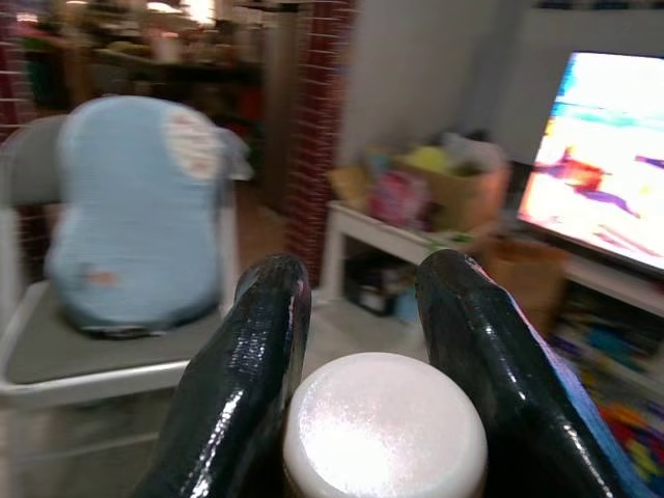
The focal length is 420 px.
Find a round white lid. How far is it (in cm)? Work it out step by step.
Pixel: (384, 432)
Edges: (287, 425), (481, 425)
Size in pixels = 481 - 287 = 194 px
True size ≈ 2.9 cm
Distance from the camera = focal length · true size / size in pixels = 420 · 2.9 / 194 = 6.3 cm
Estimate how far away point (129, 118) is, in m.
0.829
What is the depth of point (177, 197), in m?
0.842
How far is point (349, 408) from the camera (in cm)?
6.2
